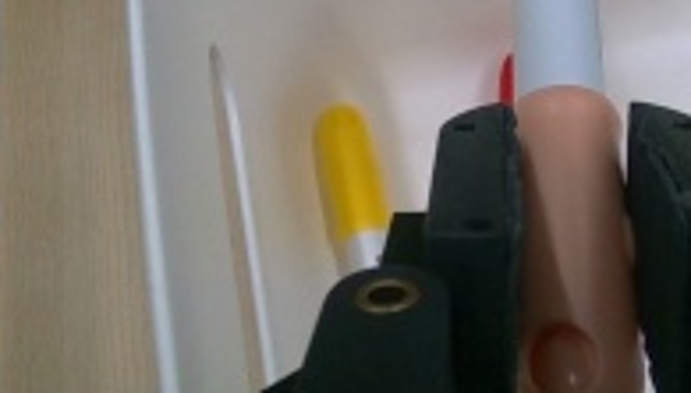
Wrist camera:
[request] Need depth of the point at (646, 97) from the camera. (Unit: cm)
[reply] 26.2 cm
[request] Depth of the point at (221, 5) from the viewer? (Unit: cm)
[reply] 17.4 cm
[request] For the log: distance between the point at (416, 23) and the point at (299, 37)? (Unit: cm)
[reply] 4.1 cm
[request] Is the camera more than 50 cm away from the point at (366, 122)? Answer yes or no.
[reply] No
